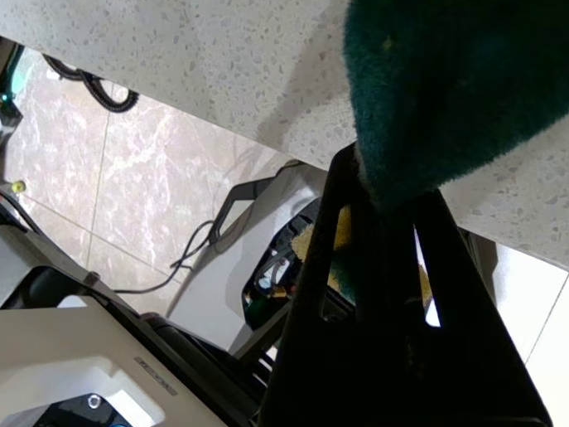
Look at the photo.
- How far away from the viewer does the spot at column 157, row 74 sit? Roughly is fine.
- 31 centimeters.
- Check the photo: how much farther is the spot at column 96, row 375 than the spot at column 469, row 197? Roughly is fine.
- 14 centimeters.
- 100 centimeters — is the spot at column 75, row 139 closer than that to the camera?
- No.
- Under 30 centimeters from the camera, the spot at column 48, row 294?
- No.
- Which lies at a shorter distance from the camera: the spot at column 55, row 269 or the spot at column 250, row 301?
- The spot at column 55, row 269.
